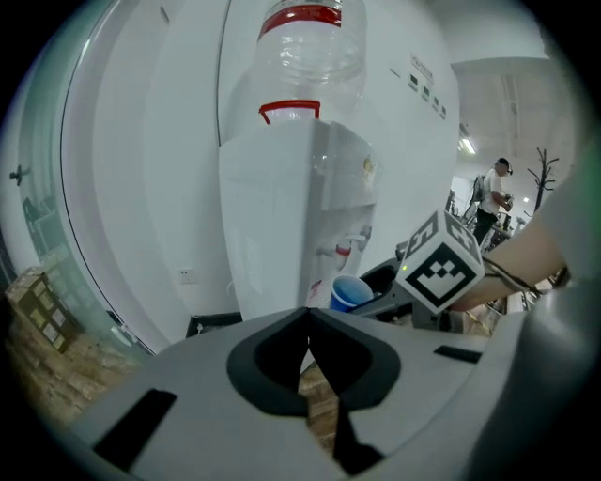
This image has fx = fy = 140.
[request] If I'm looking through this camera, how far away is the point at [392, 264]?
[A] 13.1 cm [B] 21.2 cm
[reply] [B]
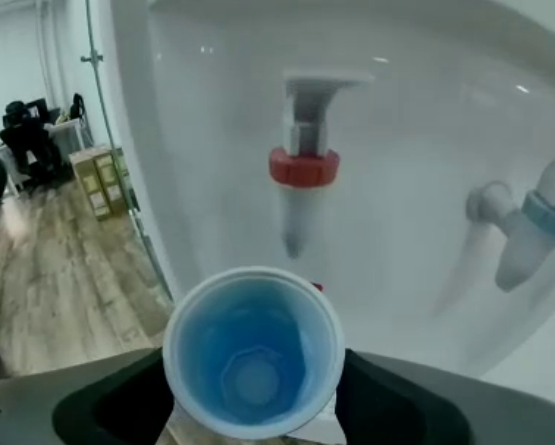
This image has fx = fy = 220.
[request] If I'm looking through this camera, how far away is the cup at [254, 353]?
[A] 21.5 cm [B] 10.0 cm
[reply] [B]
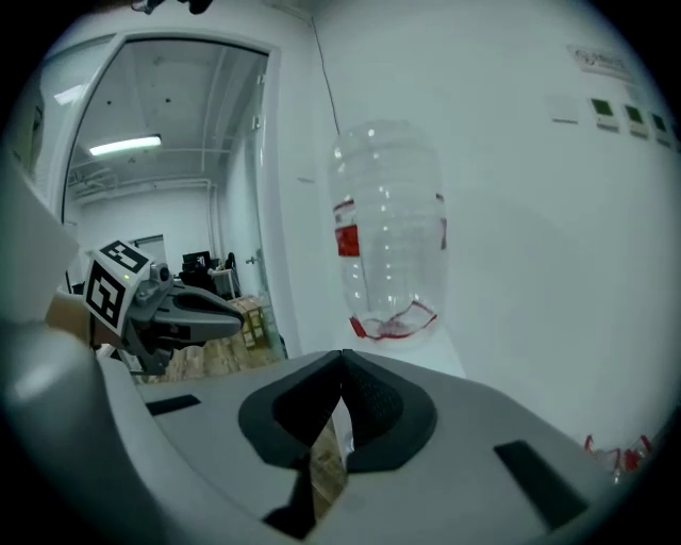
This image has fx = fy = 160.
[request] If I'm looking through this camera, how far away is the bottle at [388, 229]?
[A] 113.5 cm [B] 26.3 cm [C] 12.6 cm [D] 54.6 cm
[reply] [B]
